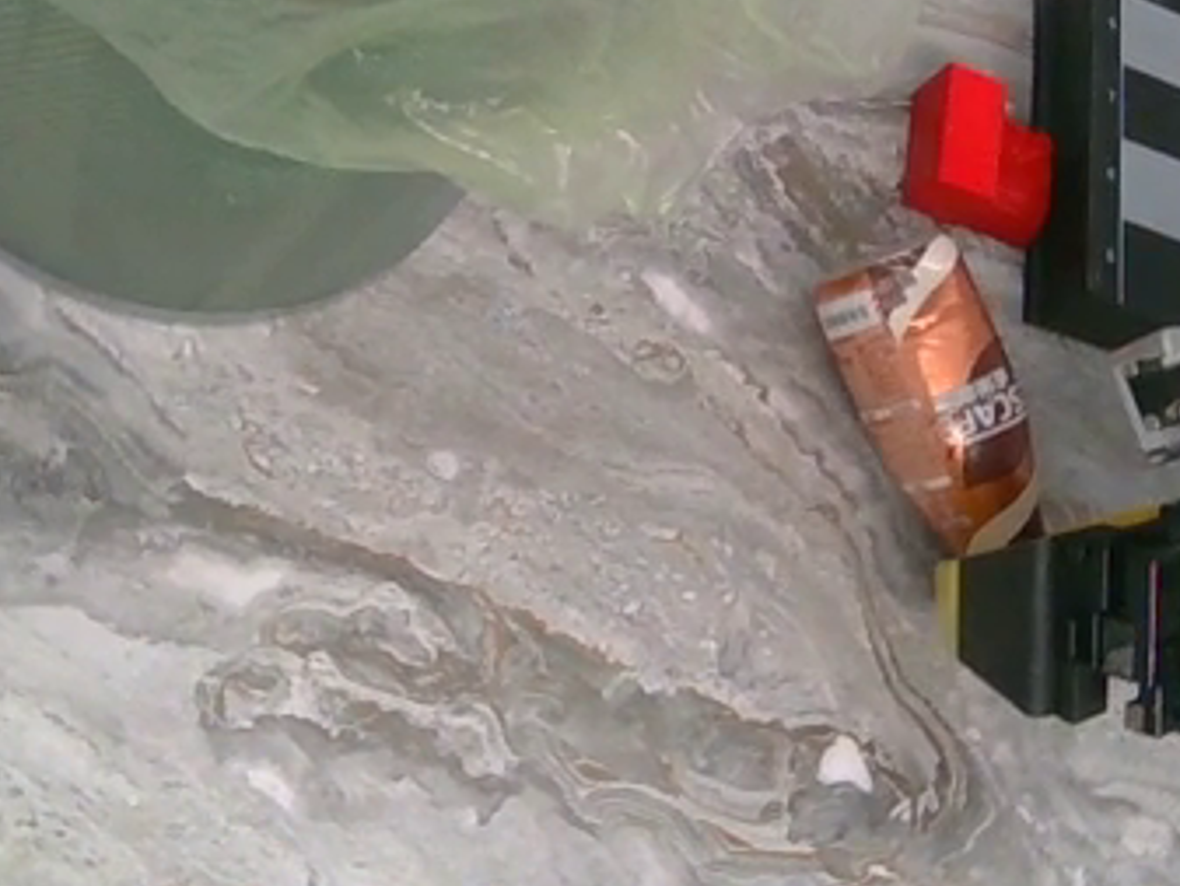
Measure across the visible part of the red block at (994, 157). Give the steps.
Real size ≈ 6.4 cm
Endpoints: (911, 131), (1048, 175)
Apparent size = sqrt((1048 - 911)^2 + (175 - 131)^2) = 144 px
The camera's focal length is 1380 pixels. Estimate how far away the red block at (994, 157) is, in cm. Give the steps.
Depth = focal length * real size / apparent size = 1380 * 6.4 / 144 = 61.3 cm
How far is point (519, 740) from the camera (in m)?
0.45
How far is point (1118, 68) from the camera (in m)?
0.61
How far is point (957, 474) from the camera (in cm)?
50.1
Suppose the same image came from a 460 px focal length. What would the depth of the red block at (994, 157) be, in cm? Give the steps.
Depth = focal length * real size / apparent size = 460 * 6.4 / 144 = 20.4 cm
